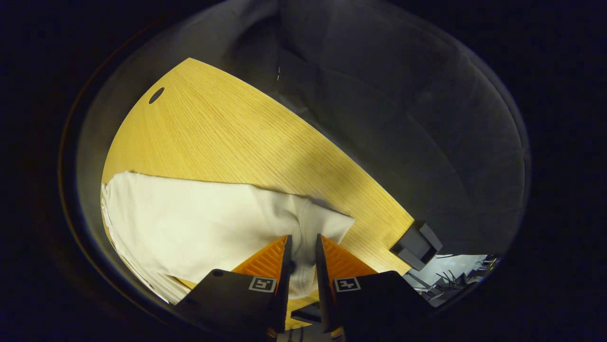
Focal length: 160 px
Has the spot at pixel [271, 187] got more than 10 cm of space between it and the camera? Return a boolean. True
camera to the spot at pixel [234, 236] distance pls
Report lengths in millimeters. ~141 mm.
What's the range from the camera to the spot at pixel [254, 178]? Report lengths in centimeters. ~16 cm.
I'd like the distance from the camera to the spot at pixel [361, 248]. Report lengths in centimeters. ~15 cm.
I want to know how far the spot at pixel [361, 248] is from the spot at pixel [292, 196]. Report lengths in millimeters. ~104 mm.
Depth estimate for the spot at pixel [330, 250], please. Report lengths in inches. ~4 in.
